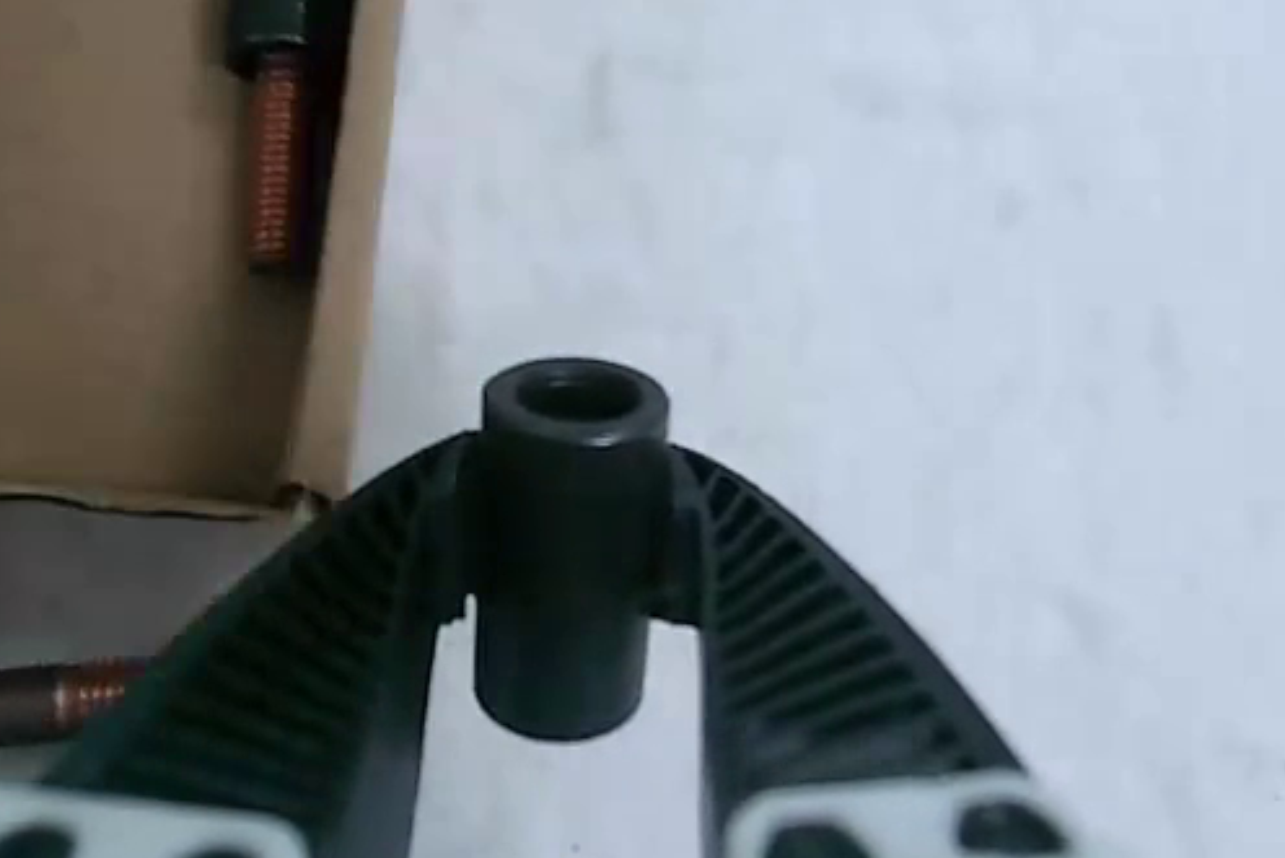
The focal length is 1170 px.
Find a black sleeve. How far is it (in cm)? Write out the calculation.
Location: (568, 550)
Endpoints: (584, 359), (584, 740)
Size in the image = 740 − 359 = 381 px
Real size ≈ 4.2 cm
Distance from the camera = focal length × real size ÷ size in the image = 1170 × 4.2 ÷ 381 = 12.9 cm
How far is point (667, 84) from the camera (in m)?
0.19
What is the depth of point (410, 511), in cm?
11.7
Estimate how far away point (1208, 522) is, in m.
0.19
